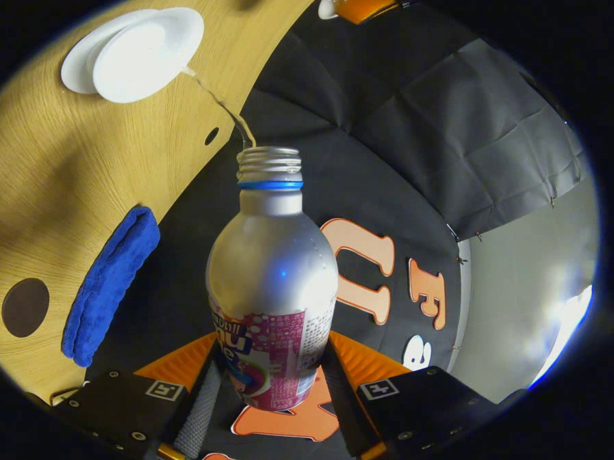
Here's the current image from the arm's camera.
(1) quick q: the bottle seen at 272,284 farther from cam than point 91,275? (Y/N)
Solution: N
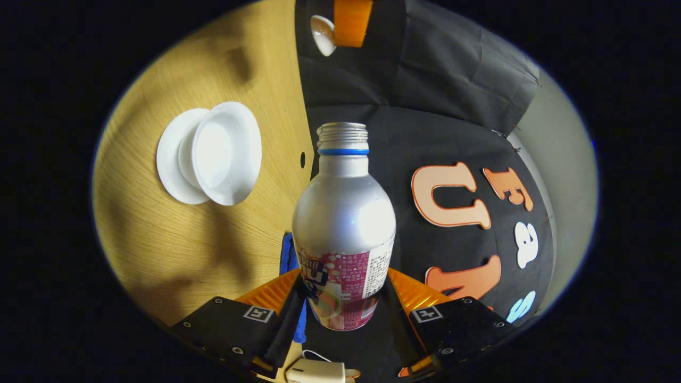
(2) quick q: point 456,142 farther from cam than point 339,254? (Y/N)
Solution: Y
